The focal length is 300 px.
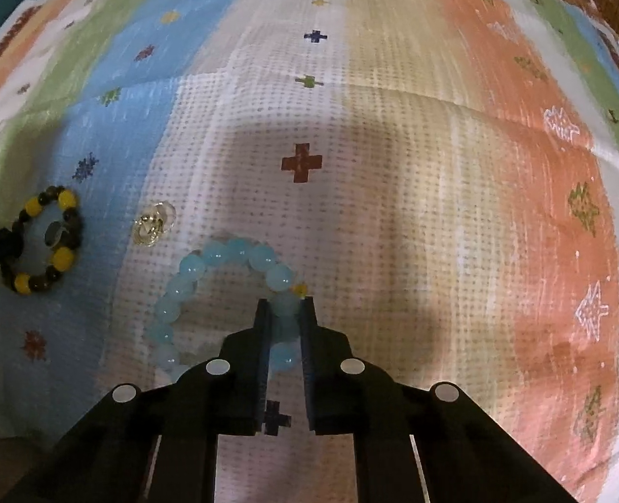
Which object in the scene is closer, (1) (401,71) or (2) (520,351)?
(2) (520,351)

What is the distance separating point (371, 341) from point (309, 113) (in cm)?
11.7

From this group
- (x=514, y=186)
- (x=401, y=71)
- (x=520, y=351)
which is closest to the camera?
(x=520, y=351)

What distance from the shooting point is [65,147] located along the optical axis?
15.3 cm

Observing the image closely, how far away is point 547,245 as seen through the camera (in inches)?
5.15

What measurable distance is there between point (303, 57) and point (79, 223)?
0.563 ft

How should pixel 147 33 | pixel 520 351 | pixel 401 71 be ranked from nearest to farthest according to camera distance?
1. pixel 520 351
2. pixel 401 71
3. pixel 147 33

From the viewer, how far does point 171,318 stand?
0.399ft

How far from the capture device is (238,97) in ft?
0.509

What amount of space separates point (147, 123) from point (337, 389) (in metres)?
0.175

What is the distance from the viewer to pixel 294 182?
0.453 ft

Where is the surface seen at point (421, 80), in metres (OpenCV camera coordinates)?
(0.072, -0.106, 0.160)

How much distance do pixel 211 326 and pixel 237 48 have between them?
179 mm

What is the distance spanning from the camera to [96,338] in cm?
11.9

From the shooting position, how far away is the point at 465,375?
113 mm

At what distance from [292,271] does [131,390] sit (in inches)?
3.15

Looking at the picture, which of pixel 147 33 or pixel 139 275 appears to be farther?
pixel 147 33

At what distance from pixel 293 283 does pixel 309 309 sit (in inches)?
0.72

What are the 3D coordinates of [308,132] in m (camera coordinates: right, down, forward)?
(0.000, -0.060, 0.146)

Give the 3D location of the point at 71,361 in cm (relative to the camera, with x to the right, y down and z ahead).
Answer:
(-12.2, 6.0, 11.4)

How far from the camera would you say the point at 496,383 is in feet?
0.365

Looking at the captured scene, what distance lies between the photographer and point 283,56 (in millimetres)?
166

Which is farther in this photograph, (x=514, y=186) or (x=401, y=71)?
(x=401, y=71)
